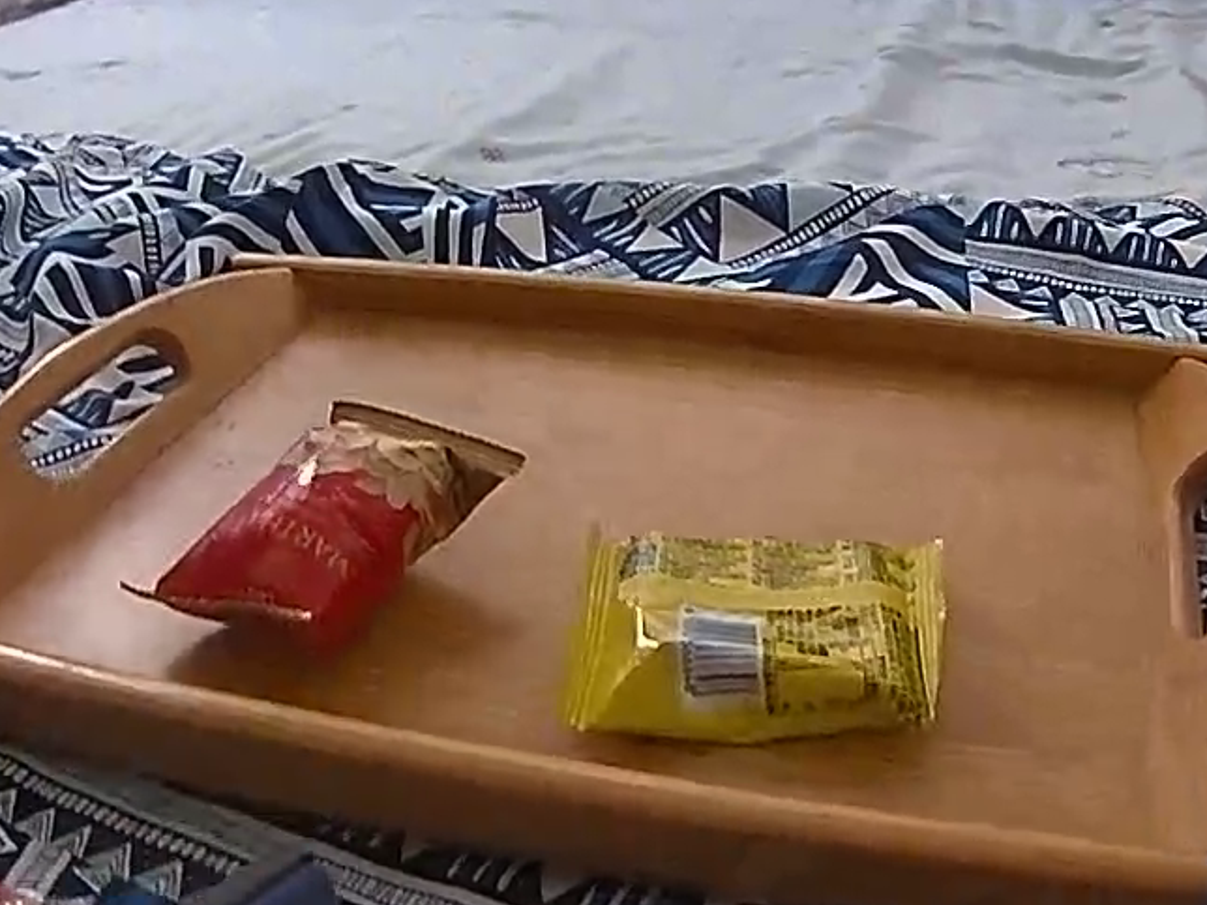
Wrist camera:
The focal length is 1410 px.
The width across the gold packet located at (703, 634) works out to 8 cm.
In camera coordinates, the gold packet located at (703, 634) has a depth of 30 cm.
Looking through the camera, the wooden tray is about 30 cm away.
